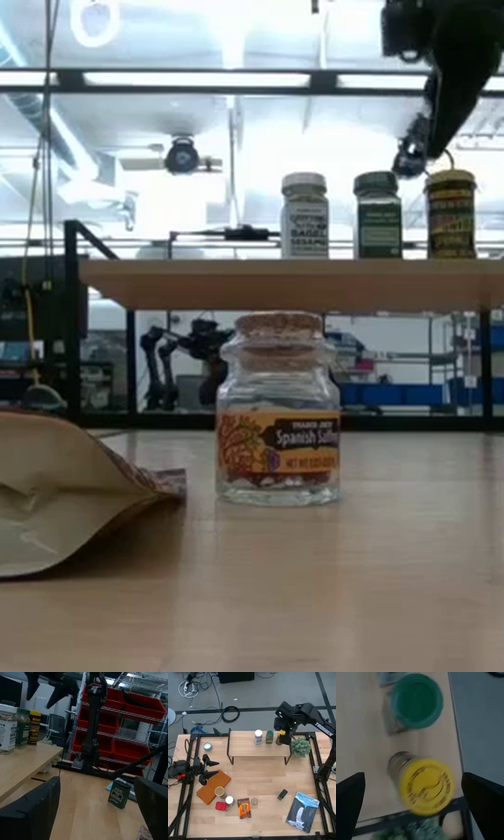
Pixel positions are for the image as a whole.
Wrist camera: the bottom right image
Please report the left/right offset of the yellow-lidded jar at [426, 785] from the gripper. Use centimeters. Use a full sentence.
The sideways correction needed to align the end effector with the yellow-lidded jar at [426, 785] is 1.4cm to the right.

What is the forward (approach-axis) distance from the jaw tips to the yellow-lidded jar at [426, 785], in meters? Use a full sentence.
In the pointing direction, the distance still to close between the jaws and the yellow-lidded jar at [426, 785] is 0.023m.

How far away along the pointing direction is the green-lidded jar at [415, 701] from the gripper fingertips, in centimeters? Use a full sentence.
The remaining forward travel before the fingers are even with the green-lidded jar at [415, 701] is 4.2cm.

